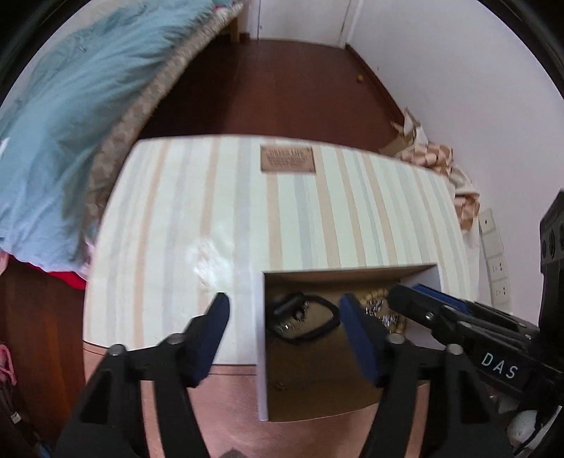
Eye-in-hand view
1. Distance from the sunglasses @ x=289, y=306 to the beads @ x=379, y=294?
11.2 centimetres
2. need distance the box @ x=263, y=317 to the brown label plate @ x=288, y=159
21.6 centimetres
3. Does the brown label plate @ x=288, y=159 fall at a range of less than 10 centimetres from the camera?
no
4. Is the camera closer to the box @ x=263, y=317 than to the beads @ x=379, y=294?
yes
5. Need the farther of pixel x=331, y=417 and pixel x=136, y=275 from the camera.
pixel x=136, y=275
